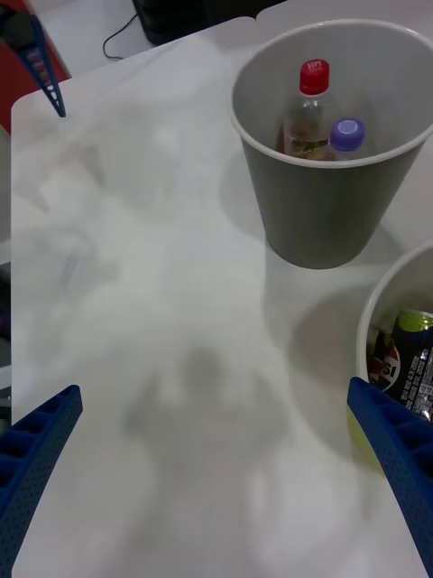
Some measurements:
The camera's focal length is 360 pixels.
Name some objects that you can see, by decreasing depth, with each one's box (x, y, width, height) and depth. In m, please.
plastic bottle with red cap: [281, 59, 57, 99]; 0.396 m
gray bucket: [231, 20, 202, 248]; 0.367 m
plastic bottle with purple cap: [308, 117, 61, 44]; 0.365 m

